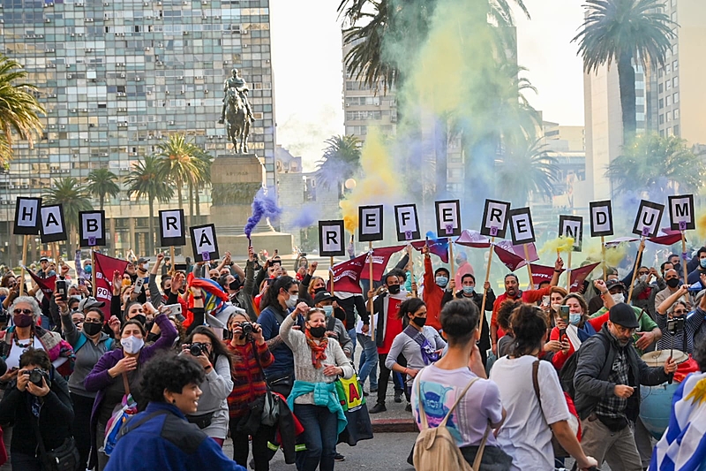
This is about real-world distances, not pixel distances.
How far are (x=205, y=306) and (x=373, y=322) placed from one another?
3492 millimetres

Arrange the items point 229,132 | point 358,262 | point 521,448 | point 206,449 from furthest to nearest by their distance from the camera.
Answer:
point 229,132 → point 358,262 → point 521,448 → point 206,449

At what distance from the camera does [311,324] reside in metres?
6.17

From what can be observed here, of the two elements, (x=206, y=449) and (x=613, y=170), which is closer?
(x=206, y=449)

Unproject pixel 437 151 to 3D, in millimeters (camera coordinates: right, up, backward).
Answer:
(3280, 3263, -34562)

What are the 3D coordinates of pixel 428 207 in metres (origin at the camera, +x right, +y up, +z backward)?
(3.20, 1.20, -37.72)

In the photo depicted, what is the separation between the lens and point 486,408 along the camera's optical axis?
3.64 m

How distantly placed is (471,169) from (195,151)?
4480 centimetres

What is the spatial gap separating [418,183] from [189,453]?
3706 centimetres

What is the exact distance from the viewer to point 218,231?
128 feet

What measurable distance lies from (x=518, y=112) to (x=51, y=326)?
29.7 meters

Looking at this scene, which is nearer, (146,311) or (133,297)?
(146,311)

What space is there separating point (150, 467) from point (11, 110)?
31991mm

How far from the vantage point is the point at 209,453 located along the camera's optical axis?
3.11 m

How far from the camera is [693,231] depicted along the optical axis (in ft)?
107

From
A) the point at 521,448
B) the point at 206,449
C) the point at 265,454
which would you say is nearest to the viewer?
the point at 206,449

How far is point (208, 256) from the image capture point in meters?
11.8

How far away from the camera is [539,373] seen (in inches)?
151

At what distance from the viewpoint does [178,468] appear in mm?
3068

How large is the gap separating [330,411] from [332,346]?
45 cm

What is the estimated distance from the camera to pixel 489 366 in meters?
7.73

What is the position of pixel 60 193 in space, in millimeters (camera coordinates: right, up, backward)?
(-25054, 3628, -76062)

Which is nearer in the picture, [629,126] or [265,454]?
[265,454]
